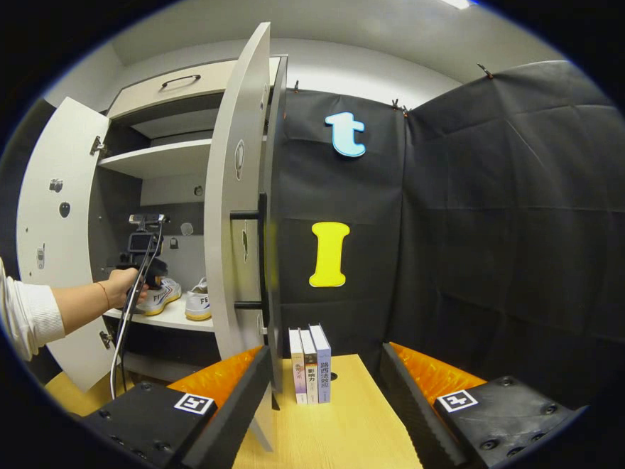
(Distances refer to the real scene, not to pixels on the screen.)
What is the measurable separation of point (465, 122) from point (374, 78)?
30.71 inches

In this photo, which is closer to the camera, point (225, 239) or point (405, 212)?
point (225, 239)

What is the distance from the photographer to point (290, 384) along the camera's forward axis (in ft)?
2.008

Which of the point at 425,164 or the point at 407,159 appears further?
the point at 407,159

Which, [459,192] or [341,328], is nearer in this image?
[459,192]

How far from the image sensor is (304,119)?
971 millimetres

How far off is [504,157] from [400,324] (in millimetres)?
948

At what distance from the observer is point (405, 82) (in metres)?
1.147

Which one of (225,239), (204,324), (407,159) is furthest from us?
(407,159)

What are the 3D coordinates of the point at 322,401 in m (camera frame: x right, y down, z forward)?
(0.022, 0.570, 0.514)

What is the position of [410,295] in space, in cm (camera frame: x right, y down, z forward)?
(45.3, 31.5, 94.4)

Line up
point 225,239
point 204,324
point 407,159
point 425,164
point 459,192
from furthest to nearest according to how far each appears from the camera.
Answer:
point 407,159 > point 425,164 > point 459,192 > point 204,324 > point 225,239

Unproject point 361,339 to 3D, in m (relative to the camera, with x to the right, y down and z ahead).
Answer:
(0.242, 0.600, 1.020)

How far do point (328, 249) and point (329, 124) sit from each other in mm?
685

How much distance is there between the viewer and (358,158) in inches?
40.21

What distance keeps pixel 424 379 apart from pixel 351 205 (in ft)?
3.174

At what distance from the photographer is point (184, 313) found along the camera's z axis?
473mm

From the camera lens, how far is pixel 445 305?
0.748 m

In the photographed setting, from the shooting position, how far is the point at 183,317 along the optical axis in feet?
1.473

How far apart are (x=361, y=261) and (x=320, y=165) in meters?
0.530

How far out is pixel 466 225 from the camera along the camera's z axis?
27.57 inches

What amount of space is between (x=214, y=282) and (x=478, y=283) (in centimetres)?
80.8

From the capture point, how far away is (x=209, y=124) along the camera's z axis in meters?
0.607
